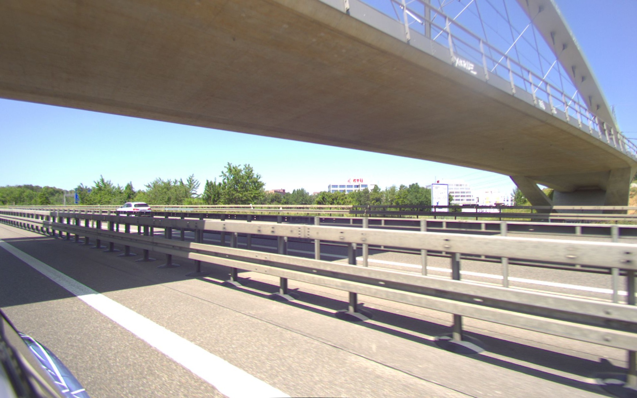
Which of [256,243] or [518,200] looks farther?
[518,200]

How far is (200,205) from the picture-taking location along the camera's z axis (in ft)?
154

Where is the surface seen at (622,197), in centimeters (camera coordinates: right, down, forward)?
(3303, -8, 3542)

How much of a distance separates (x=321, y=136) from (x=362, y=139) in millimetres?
2673

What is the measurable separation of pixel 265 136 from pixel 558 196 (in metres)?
52.9

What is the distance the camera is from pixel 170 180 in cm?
5583

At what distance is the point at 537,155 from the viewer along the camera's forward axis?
26217 mm

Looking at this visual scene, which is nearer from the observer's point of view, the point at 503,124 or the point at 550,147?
the point at 503,124

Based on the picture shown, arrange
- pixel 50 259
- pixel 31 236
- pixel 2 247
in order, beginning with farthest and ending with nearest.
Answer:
pixel 31 236 → pixel 2 247 → pixel 50 259

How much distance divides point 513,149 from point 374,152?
9.91m

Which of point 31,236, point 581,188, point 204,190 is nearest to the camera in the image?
point 31,236

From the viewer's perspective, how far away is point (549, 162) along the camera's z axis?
2983 cm

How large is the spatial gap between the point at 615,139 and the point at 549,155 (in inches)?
159

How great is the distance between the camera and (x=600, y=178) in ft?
134

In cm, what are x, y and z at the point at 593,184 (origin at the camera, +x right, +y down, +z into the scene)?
(3942, -188, 4669)

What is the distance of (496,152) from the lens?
25326 mm

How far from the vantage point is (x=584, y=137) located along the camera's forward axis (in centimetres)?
2005

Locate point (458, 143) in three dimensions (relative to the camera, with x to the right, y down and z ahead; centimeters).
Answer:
(954, -346, 2178)

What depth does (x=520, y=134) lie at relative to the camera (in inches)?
739

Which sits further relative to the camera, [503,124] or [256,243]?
[503,124]

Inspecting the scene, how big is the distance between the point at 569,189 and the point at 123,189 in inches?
3442

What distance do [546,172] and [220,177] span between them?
38362 mm

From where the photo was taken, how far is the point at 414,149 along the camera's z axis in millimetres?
23622
